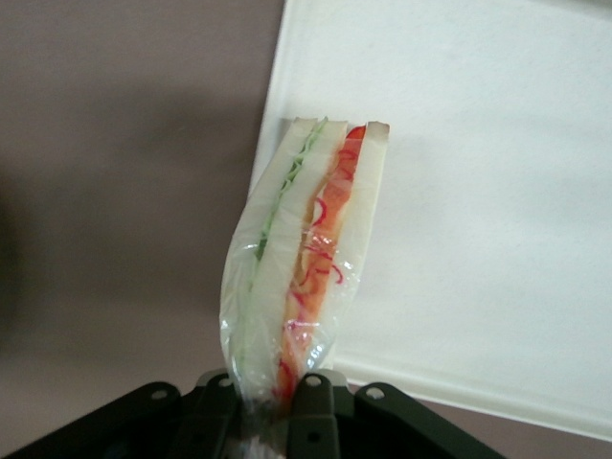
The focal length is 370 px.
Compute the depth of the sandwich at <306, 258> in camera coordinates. ~0.133 meters
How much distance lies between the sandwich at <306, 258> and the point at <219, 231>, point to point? ~0.130 meters
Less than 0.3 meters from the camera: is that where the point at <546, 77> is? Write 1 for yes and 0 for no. 1
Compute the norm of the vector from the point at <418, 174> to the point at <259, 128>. ~0.100 meters
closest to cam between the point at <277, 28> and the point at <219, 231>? the point at <277, 28>
